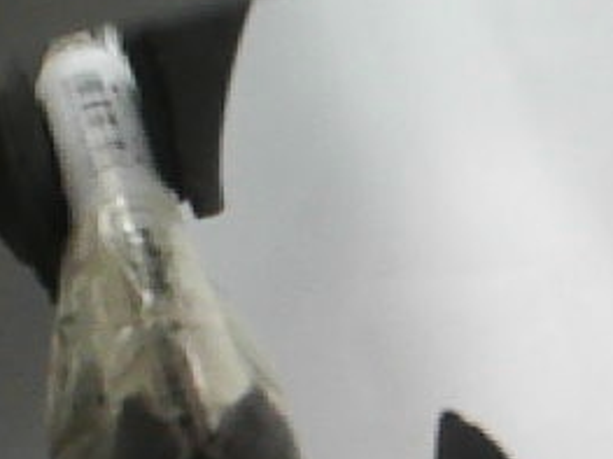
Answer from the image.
- camera depth of pixel (113, 126): 15 cm
- pixel (215, 45) depth from viewpoint: 14 cm
- camera depth of pixel (82, 315): 14 cm
- pixel (94, 350) z distance from camera: 13 cm
- pixel (113, 126) ↔ pixel (71, 276) distance: 2 cm
- estimated depth of pixel (71, 418): 14 cm
